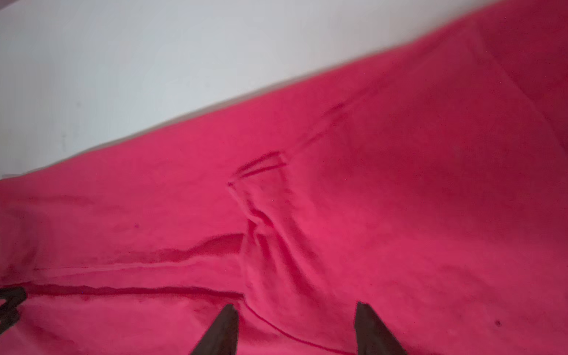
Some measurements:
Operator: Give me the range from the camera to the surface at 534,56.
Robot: approximately 0.128 metres
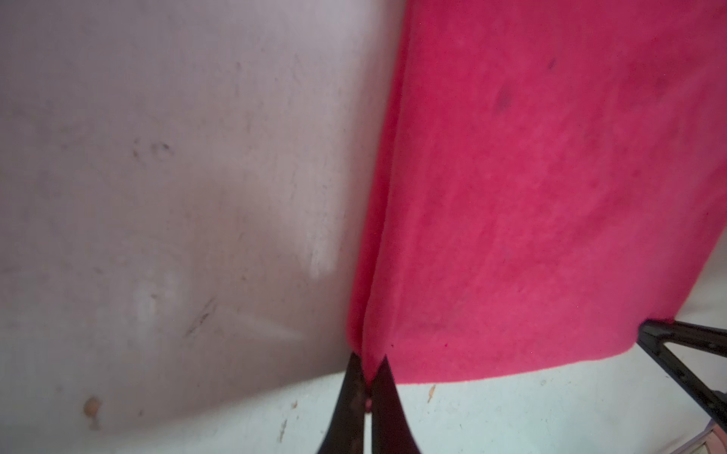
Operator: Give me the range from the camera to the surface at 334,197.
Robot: approximately 0.078 metres
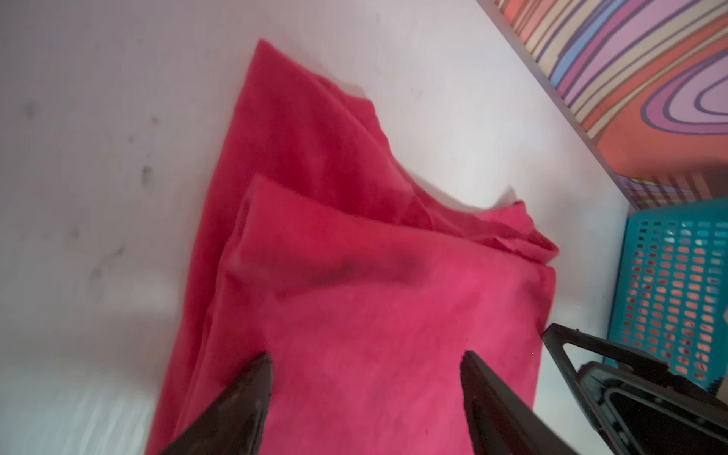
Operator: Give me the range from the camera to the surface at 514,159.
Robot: approximately 0.210 metres
